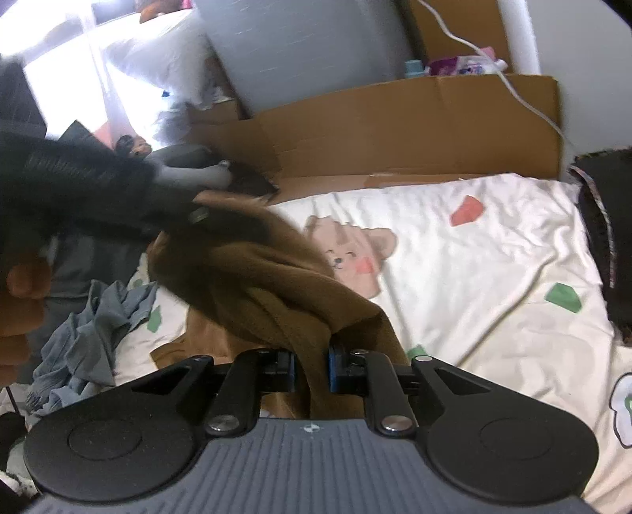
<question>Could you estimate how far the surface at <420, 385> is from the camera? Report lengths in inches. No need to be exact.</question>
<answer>The depth is 3 in.</answer>
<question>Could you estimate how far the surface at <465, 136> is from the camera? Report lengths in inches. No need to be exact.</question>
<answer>The depth is 19 in.</answer>
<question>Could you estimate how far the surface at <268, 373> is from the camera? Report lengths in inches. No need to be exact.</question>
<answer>The depth is 3 in.</answer>
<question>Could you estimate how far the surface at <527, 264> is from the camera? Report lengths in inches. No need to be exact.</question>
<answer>The depth is 13 in.</answer>
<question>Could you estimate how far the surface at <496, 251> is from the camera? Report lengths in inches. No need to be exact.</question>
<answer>The depth is 15 in.</answer>
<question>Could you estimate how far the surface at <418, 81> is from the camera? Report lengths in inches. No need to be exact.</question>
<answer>The depth is 18 in.</answer>
